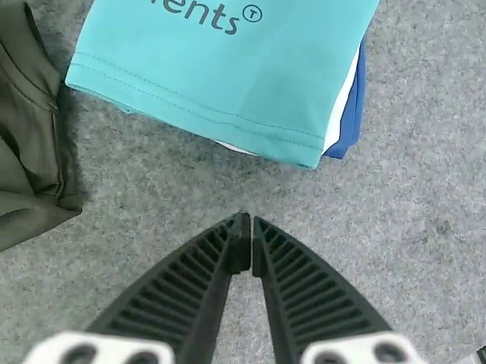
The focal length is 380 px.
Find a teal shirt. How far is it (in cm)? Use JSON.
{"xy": [251, 53], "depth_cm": 21.3}
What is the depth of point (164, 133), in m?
0.25
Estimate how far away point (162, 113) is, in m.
0.20
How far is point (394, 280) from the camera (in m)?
0.29
